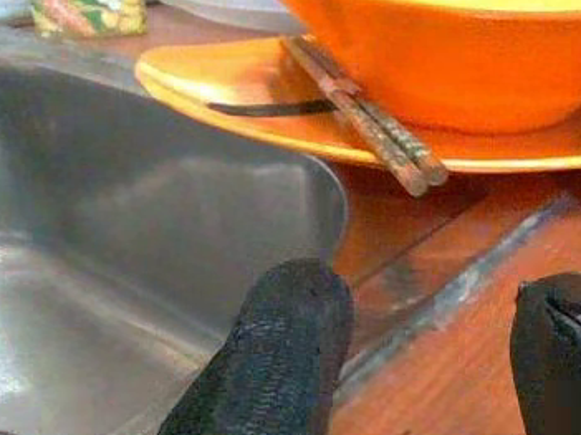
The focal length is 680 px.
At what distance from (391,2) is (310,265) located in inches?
5.29

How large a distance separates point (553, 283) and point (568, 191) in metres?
0.165

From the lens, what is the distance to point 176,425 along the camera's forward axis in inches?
2.66

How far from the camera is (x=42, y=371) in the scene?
418 millimetres

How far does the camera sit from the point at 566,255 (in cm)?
20.2

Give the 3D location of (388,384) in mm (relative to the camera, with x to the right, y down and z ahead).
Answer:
(24, 40, 158)

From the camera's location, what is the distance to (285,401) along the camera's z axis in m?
0.066

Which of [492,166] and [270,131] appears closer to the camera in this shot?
[492,166]

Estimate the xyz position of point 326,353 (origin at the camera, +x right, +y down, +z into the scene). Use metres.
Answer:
(0.004, 0.016, 0.080)

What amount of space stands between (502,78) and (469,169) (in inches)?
1.57

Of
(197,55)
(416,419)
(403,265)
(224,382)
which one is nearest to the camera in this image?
(224,382)

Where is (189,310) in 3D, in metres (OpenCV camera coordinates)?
(-0.059, 0.055, 0.401)

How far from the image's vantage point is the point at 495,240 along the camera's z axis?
20.9 centimetres

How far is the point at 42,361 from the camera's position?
425mm

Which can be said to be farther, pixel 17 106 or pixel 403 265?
pixel 17 106

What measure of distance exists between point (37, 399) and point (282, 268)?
34.9 centimetres

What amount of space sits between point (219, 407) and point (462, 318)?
0.410ft

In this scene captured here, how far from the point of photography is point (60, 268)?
1.549ft

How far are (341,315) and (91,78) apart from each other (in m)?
0.336

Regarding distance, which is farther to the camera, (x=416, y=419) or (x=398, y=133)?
(x=398, y=133)

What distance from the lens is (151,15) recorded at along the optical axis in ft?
1.823

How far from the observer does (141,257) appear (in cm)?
42.1

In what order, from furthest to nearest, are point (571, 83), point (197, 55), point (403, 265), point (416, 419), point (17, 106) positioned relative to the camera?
1. point (17, 106)
2. point (197, 55)
3. point (571, 83)
4. point (403, 265)
5. point (416, 419)
